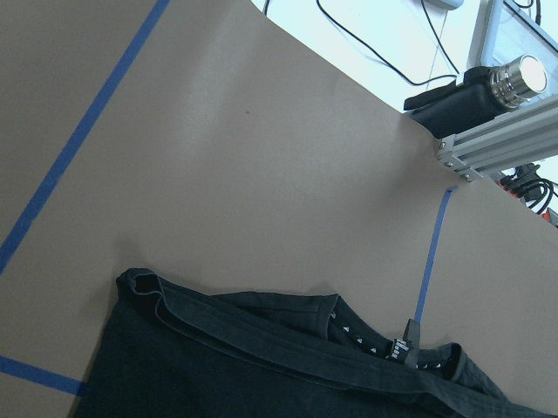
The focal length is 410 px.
Q: I want to know how far pixel <342, 276> is from the camera. [cm] Roughly is fine. Tell me briefly.
A: From the lens, pixel <342, 276> is about 43 cm away.
Q: Depth of pixel <267, 58> from the viewer? [cm] Roughly is fine. Tell me briefly.
A: The distance from the camera to pixel <267, 58> is 44 cm.
Q: Which is nearer to the camera, would you say: pixel <310, 380> or pixel <518, 162>? Tell me briefly.
A: Looking at pixel <310, 380> and pixel <518, 162>, what sits nearer the lens is pixel <310, 380>.
Q: For pixel <299, 25> and pixel <438, 95>, which is farther from the camera? Tell me briefly.
A: Of pixel <299, 25> and pixel <438, 95>, the one sitting further away is pixel <299, 25>.
Q: Let me know whether pixel <126, 62> is farther from the camera than 20 cm. Reply YES or NO.
A: YES
Q: how far away is pixel <267, 58> from pixel <342, 276>
[cm] Roughly is fine. Tell me briefly.
A: Pixel <267, 58> lies at a distance from pixel <342, 276> of about 25 cm.
